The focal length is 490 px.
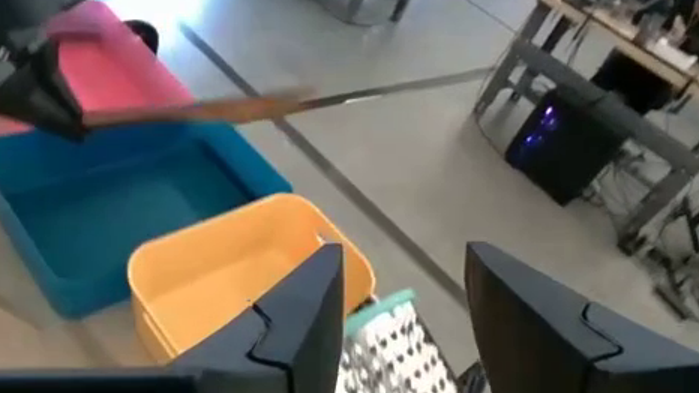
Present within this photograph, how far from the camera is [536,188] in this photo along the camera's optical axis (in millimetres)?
2669

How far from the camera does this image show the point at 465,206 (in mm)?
2312

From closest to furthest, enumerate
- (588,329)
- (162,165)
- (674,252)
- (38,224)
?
(588,329), (38,224), (162,165), (674,252)

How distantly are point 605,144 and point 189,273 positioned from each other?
2431mm

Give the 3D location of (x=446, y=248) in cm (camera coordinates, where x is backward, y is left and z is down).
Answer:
(-204.1, -40.5, 21.5)

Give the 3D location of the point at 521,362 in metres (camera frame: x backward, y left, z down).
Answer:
(-0.079, -0.028, 0.027)

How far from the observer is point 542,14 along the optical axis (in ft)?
8.60

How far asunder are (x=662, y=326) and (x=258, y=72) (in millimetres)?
2272

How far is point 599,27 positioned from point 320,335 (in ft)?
9.35

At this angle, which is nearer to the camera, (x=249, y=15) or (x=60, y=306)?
(x=60, y=306)

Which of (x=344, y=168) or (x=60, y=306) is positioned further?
(x=344, y=168)

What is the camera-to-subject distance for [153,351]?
0.42 m

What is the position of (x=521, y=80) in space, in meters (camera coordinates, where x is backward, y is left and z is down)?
(-2.985, -1.071, -0.727)

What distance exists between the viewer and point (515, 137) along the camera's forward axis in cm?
282.3

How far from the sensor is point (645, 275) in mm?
2421

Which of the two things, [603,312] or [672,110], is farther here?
[672,110]

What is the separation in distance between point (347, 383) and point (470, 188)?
7.129 feet

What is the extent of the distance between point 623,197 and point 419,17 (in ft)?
7.11

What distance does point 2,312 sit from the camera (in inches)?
16.22

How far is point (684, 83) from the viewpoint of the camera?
2.27 meters

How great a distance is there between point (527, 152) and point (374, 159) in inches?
37.40

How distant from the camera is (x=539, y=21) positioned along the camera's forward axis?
264.3cm

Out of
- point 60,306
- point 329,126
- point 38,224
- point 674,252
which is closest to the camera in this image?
point 60,306
